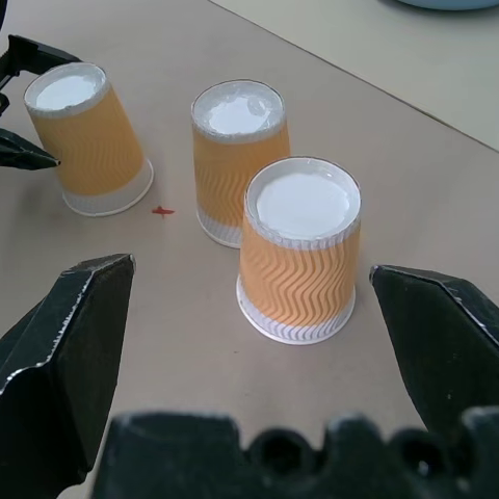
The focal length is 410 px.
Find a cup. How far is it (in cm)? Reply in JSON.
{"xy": [301, 228], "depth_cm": 18.5}
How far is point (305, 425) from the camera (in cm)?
21.1
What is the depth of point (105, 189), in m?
0.290
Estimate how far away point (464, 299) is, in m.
0.071
